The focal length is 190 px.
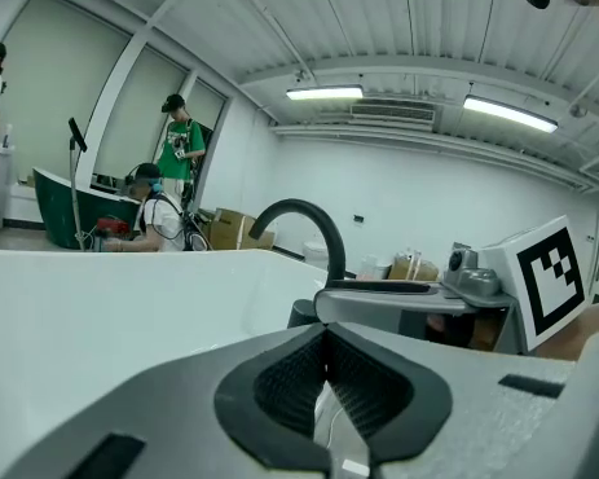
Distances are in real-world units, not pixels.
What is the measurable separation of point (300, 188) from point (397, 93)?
2525 millimetres

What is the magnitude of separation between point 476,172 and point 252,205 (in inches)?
176.03

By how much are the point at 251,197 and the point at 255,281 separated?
327.5 centimetres

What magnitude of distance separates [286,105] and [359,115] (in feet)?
5.317

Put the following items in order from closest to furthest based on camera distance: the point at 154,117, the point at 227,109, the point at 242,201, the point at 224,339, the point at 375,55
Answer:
the point at 224,339 → the point at 375,55 → the point at 154,117 → the point at 227,109 → the point at 242,201

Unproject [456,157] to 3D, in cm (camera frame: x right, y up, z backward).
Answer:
(272.8, 143.9, -263.3)

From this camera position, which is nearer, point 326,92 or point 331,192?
point 326,92

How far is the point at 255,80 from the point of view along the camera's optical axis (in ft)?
8.560

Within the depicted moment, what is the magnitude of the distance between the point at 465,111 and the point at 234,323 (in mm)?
3756

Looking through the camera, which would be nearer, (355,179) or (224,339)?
(224,339)

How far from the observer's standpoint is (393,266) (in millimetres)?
2556

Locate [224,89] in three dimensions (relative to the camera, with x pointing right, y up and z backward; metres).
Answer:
(-1.394, 2.618, -2.859)

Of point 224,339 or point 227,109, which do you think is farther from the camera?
point 227,109

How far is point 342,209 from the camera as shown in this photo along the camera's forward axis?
363.8 centimetres

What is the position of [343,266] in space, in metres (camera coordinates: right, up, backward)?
(0.061, -0.038, -0.269)

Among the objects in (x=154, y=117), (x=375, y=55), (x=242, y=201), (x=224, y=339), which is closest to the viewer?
(x=224, y=339)

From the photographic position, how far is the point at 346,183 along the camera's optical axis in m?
3.593

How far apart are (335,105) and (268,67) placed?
134.8 centimetres

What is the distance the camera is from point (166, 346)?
0.744 meters

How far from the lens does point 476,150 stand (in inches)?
85.16

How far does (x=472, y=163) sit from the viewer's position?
249.8cm

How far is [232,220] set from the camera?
8.750ft

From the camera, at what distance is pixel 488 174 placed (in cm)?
237.2
